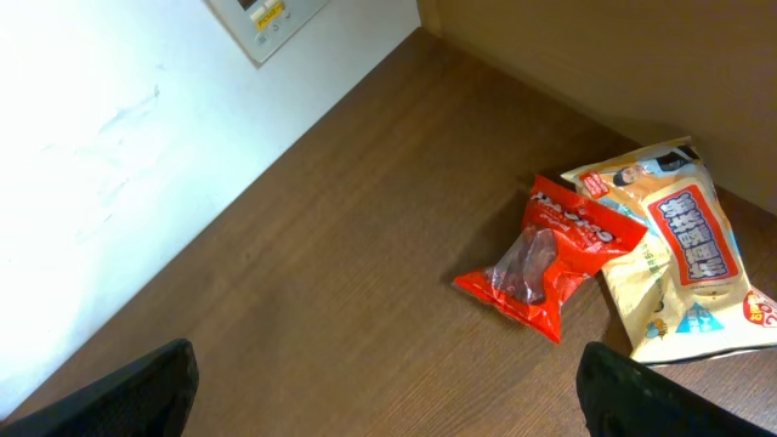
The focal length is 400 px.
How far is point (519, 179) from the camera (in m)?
0.455
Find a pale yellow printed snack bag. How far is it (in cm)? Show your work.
Pixel: (695, 311)
Endpoints: (635, 150), (713, 356)
Size in the image = sqrt((713 - 635)^2 + (356 - 150)^2) = 220 px
Actual size ≈ 18.8 cm
Depth = focal length * actual size / size in the image = 400 * 18.8 / 220 = 34.2 cm
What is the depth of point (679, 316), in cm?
32.4
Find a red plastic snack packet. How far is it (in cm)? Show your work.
Pixel: (578, 234)
Endpoints: (505, 313), (594, 201)
Size in the image = sqrt((594 - 505)^2 + (313 - 201)^2) = 143 px
Actual size ≈ 13.4 cm
Depth = focal length * actual size / size in the image = 400 * 13.4 / 143 = 37.5 cm
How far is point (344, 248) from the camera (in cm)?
48.0
